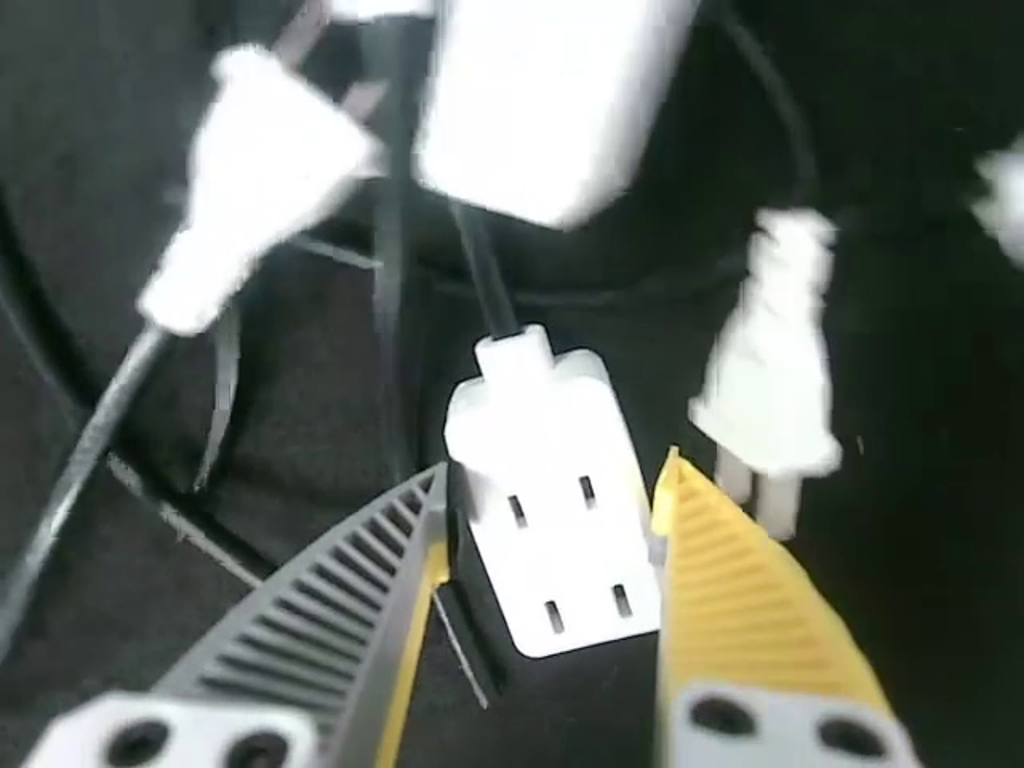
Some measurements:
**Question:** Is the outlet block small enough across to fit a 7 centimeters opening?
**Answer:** yes

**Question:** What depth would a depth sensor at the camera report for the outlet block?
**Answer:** 12.4 centimeters

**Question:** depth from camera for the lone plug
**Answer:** 11.2 centimeters

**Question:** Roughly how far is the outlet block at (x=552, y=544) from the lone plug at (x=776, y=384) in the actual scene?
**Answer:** 4.5 centimeters

